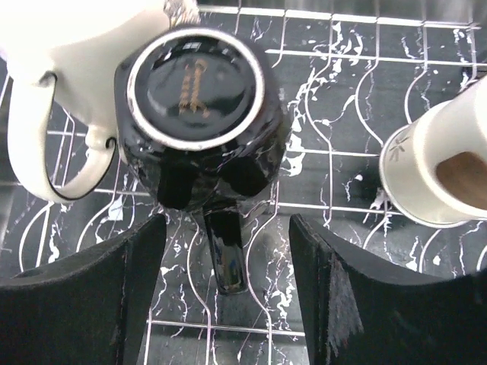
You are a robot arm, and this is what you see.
Would a rule saying the gripper must be to the left of the pale cup at 434,152, in the camera's view, be satisfied?
1) no 2) yes
2) yes
Treating the image as a 2D array with row 0 at the bottom, is the pale cup at 434,152 in a higher-numbered row than the cream cup at 76,30?
1) yes 2) no
2) no
Which word, right or left, makes 'the cream cup at 76,30 is not to the ___ of the gripper' false from the camera's view?
1) right 2) left
2) left
Moving a pointer rightward across the image, is the cream cup at 76,30 reached after the pale cup at 434,152?
1) yes 2) no
2) no
